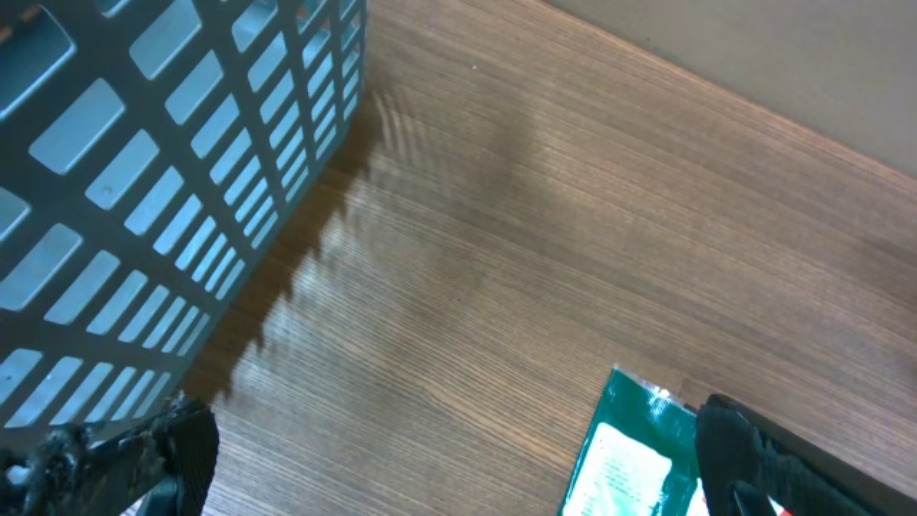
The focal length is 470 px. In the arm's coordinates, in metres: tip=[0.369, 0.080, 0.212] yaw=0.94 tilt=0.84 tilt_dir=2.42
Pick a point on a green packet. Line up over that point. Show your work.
Green packet: pixel (635, 475)
Going straight down, the gripper lands at: (419, 435)
Gap right in the picture ~ 0.140 m
Gap up in the picture ~ -0.023 m
Picture right, in the arm's axes = (cos(yaw), sin(yaw)) = (cos(0.94), sin(0.94)) = (0.590, 0.808)
Picture up, in the arm's axes = (-sin(yaw), cos(yaw)) = (-0.808, 0.590)
Move = gap right * picture right + gap up * picture up = 0.140 * (0.590, 0.808) + (-0.023) * (-0.808, 0.590) = (0.101, 0.100) m
New position = tip + move = (0.369, 0.080) + (0.101, 0.100) = (0.470, 0.180) m
Length of the move = sqrt(0.101**2 + 0.100**2) = 0.142 m
Lined up already (within 0.02 m)? 0.142 >= 0.02, so no
